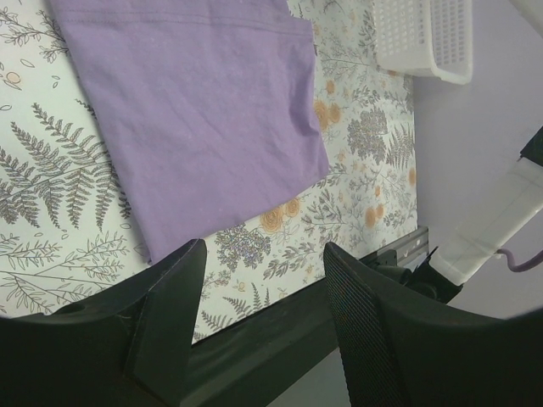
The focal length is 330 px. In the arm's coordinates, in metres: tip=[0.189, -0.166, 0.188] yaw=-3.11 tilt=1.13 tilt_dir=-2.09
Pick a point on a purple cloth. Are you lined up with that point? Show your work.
Purple cloth: pixel (198, 86)
Spot straight below the gripper: (103, 229)
Error right in the image ≈ 0.088 m
Error up in the image ≈ 0.137 m
Image right, in the arm's axes = (cos(yaw), sin(yaw)) = (cos(-3.11), sin(-3.11)) = (-1.000, -0.032)
Image up, in the arm's axes = (-sin(yaw), cos(yaw)) = (0.032, -1.000)
Move = error right × image right + error up × image up = 0.088 × (-1.000, -0.032) + 0.137 × (0.032, -1.000) = (-0.084, -0.140) m
Goal = tip + move = (0.189, -0.166) + (-0.084, -0.140) = (0.105, -0.306) m
Distance to move = √((-0.084)² + (-0.140)²) = 0.163 m
Lined up (within 0.02 m)? 0.163 ≥ 0.02, so no
